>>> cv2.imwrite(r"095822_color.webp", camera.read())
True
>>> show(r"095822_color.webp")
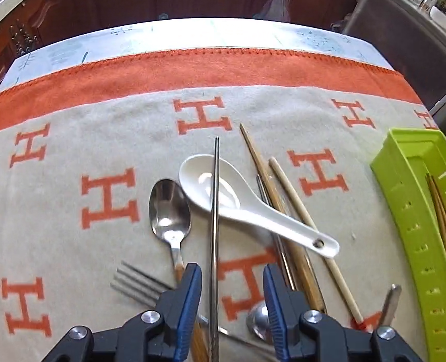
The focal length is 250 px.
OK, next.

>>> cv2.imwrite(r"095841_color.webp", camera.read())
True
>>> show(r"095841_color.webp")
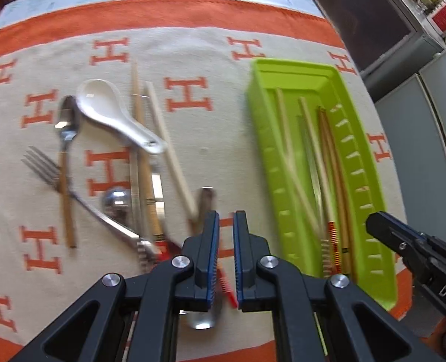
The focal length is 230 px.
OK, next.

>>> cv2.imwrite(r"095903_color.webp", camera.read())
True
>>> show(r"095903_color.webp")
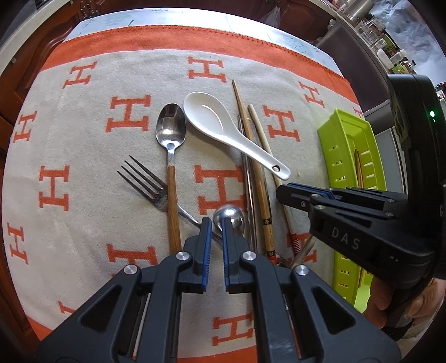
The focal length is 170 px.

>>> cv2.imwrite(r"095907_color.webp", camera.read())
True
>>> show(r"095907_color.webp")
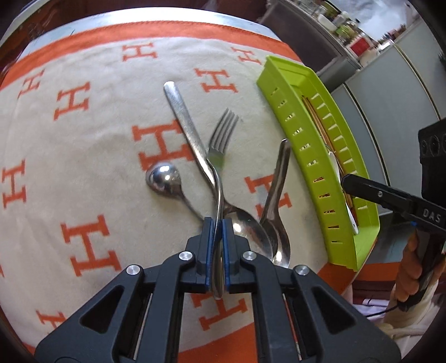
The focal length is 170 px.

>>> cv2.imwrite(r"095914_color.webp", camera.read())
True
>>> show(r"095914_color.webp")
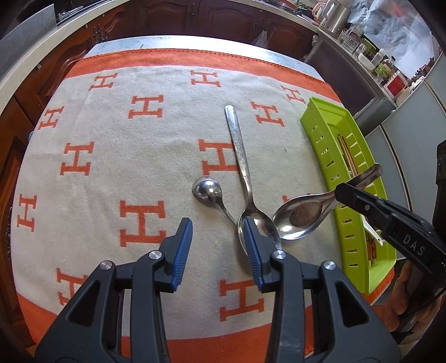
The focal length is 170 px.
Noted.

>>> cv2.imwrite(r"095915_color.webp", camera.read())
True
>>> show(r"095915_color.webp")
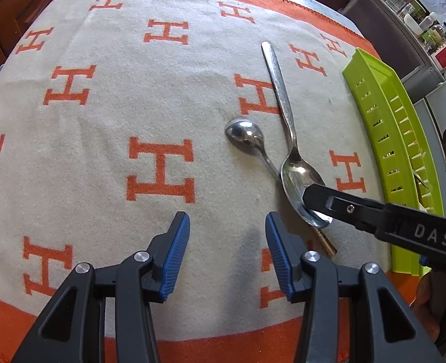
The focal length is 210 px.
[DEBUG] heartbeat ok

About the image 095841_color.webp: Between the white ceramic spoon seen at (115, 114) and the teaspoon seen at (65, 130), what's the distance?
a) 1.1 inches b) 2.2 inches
b)
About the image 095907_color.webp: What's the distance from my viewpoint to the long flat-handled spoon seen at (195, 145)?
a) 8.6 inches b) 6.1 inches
b)
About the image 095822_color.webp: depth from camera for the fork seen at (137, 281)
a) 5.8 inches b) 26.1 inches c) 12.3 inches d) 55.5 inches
a)
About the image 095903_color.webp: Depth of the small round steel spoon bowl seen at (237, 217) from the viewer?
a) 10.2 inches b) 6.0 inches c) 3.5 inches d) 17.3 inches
b)
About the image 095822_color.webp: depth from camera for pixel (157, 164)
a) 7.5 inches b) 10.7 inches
a)
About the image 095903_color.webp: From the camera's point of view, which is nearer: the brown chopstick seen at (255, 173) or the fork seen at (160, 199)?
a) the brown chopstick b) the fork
b)
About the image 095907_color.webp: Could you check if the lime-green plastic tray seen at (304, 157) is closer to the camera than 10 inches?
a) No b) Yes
b)
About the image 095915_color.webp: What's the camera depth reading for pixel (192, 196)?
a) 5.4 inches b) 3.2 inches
a)
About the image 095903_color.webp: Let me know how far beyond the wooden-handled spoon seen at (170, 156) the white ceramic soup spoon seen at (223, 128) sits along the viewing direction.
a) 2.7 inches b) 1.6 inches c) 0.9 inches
c)
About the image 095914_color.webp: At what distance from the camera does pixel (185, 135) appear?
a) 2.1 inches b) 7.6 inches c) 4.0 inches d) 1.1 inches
b)
